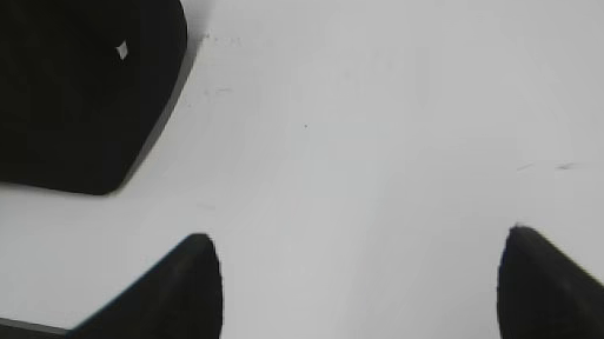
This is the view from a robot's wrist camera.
How far apart sideways are the gripper tips and the bag at [73, 50], and in what direction? No need to be exact.
The side offset from the fingertips to the bag at [73, 50] works out to 15 centimeters left.
From the tips of the fingers, how far forward along the approach axis is the bag at [73, 50]? No need to be exact.
Counting only the direction the gripper points, the bag at [73, 50] is ahead of the jaw tips by 21 centimeters.
